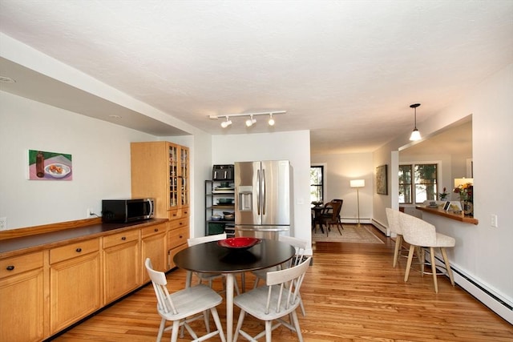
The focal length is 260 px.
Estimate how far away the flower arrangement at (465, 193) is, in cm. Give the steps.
Edges: (467, 183), (467, 201)
Real size ≈ 24.8 cm
Size in the image = 201 − 183 = 18 px
Distance = focal length × real size / size in the image = 260 × 24.8 / 18 = 358.2 cm
